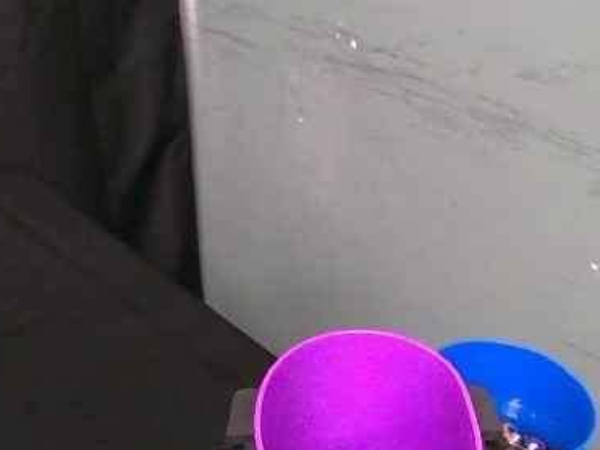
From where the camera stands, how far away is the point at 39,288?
58.3 cm

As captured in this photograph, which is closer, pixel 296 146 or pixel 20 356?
pixel 20 356

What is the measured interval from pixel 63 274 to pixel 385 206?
0.359 metres

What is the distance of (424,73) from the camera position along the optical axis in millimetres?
650

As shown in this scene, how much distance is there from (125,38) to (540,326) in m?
0.632

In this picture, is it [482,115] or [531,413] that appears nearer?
[531,413]

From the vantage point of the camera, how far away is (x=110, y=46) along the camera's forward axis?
843 millimetres

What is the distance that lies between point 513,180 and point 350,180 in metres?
0.227

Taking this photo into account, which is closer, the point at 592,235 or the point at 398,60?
the point at 592,235

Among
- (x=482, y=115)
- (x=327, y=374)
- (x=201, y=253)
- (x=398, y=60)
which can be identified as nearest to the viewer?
(x=327, y=374)

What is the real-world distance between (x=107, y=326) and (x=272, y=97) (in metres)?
0.423

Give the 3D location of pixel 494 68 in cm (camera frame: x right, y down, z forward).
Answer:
(18.1, -14.6, 58.5)

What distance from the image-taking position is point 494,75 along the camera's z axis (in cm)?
58.7

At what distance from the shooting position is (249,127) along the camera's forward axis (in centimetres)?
91.2

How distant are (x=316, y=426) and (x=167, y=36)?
81.9 centimetres

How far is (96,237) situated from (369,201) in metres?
0.315

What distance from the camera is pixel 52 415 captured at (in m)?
0.451

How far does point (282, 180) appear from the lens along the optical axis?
888 millimetres

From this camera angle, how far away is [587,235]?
0.564m

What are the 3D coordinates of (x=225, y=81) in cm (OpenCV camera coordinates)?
(-10.8, -20.9, 92.6)

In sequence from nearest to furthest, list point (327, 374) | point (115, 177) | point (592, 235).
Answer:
point (327, 374) → point (592, 235) → point (115, 177)

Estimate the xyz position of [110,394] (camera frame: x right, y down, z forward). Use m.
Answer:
(-0.138, 0.123, 0.470)

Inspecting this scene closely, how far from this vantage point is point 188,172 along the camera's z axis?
1.023 m
